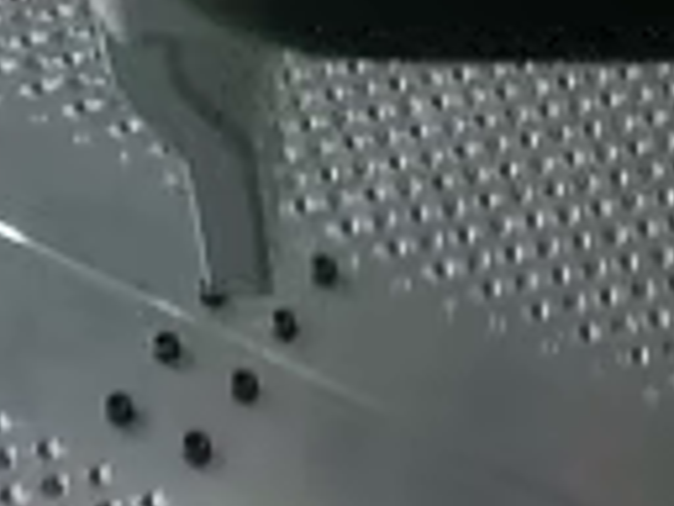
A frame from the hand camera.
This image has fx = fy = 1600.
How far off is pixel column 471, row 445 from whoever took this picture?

54.7 cm

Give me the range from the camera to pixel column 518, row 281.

59.6 cm

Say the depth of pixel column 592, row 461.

54.7 cm

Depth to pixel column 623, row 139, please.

64.8 cm

